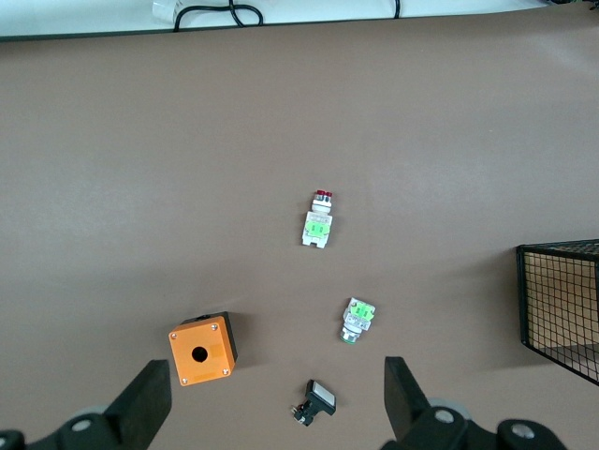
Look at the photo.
Taking 890 mm as the threshold, is point (373, 303) beyond it from the camera? (Y/N)
Answer: N
Compute the depth of the red button @ (319, 219) in camera coordinates.
Answer: 534 mm
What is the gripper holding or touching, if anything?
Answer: nothing
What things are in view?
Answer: orange box, two white-and-green parts, small black part, wire basket, cables, gripper fingers
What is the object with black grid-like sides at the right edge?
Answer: It is a black wire mesh basket.
How far from the camera would you say point (584, 16) is?
Answer: 553 mm
